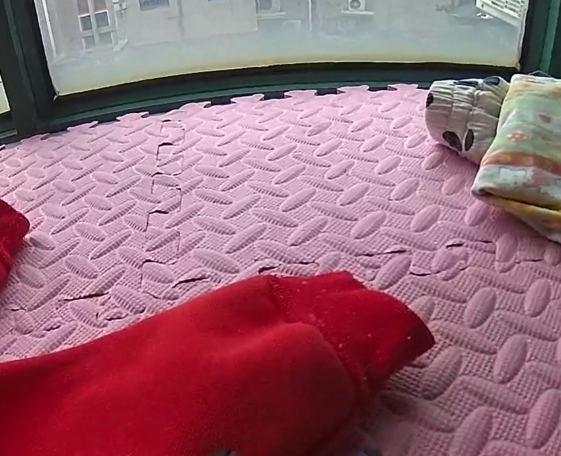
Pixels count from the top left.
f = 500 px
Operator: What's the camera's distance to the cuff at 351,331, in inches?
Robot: 7.7 in
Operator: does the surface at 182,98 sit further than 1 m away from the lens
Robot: no
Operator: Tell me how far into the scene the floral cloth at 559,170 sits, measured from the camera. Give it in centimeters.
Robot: 30.0 cm
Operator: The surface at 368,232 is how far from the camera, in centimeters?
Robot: 30.5 cm
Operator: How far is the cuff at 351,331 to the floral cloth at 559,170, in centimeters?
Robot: 20.9 cm
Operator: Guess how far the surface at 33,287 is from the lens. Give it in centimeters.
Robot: 28.6 cm
